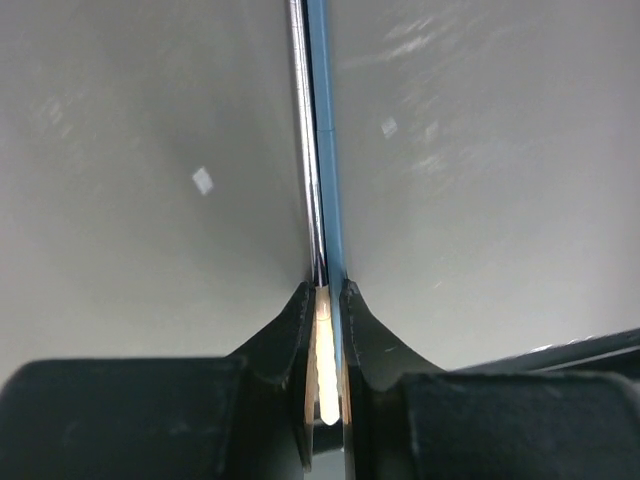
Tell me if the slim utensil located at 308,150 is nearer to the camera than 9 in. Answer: Yes
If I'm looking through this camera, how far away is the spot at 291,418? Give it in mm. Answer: 69
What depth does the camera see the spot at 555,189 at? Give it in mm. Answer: 141
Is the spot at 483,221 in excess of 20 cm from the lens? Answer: No
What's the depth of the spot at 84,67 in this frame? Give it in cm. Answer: 10.4
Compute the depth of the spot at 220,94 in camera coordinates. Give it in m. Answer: 0.112
